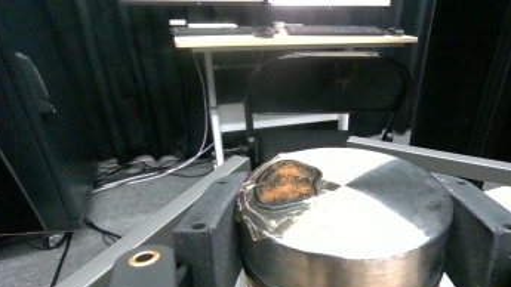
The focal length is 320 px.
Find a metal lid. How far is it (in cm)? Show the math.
Position in the image: (345, 210)
Edge pixels: (242, 227), (448, 227)
Span in the image = 448 - 242 = 206 px
Real span ≈ 4.9 cm
Distance = focal length · real span / span in the image = 320 · 4.9 / 206 = 7.6 cm
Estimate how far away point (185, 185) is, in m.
1.79
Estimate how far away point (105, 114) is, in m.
1.80
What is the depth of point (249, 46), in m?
1.33
